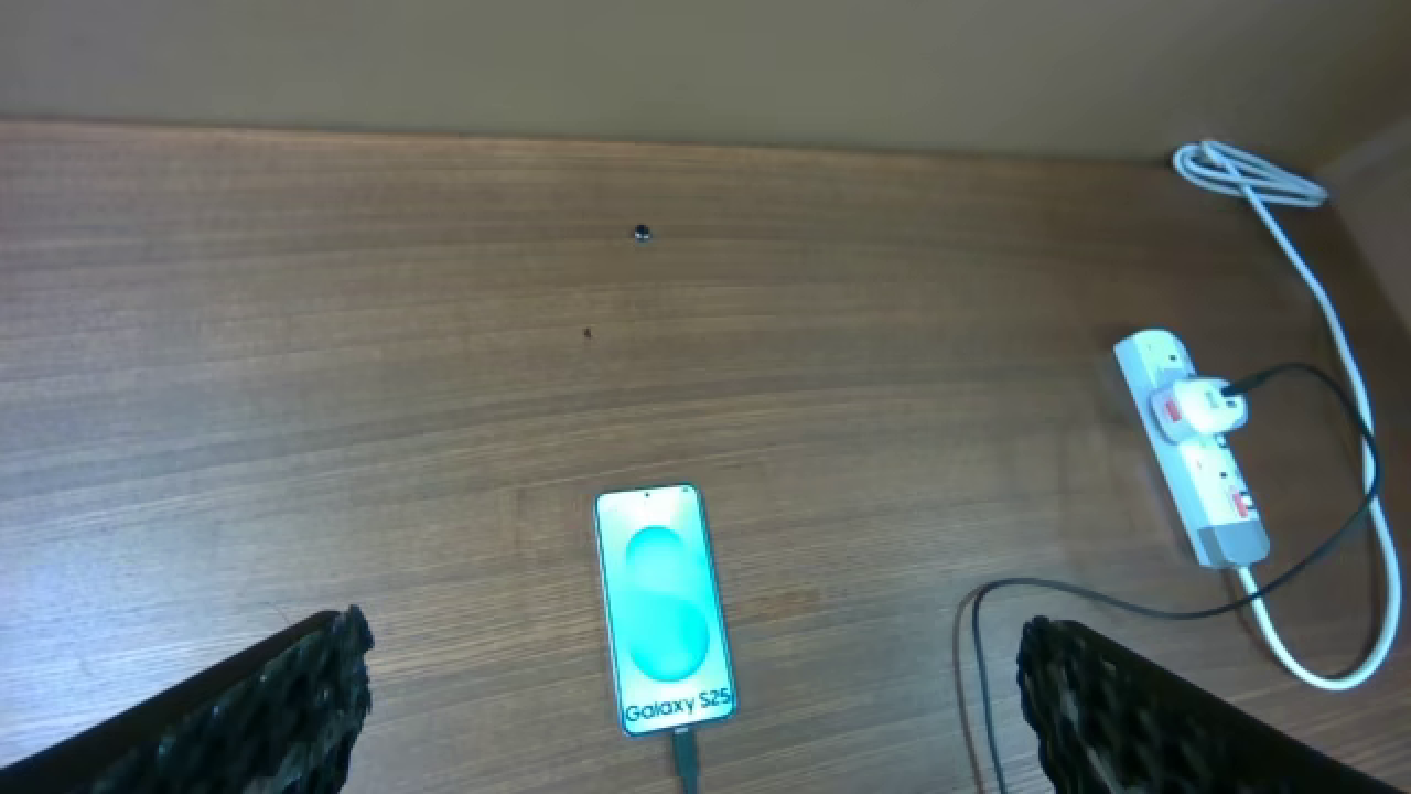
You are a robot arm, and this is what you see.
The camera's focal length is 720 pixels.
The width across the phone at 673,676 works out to 7 centimetres.
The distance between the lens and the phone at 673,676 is 43 centimetres.
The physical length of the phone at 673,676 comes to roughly 14 centimetres.
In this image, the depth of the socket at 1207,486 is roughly 58 centimetres.
